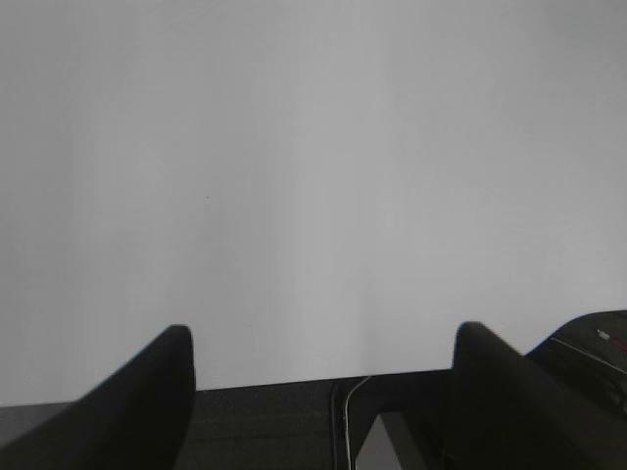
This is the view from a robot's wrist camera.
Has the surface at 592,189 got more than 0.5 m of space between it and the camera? no
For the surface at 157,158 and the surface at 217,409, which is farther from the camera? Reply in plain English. When the surface at 157,158 and the surface at 217,409 are compared by camera distance, the farther is the surface at 217,409.
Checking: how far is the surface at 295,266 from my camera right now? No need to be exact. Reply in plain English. The surface at 295,266 is at a depth of 0.28 m.
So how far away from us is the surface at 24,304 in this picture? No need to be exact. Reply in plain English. From the lens, the surface at 24,304 is about 0.29 m away.
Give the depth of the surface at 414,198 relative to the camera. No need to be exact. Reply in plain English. The photo places the surface at 414,198 at a depth of 0.28 m.
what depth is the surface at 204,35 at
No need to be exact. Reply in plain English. The surface at 204,35 sits 0.30 m from the camera.
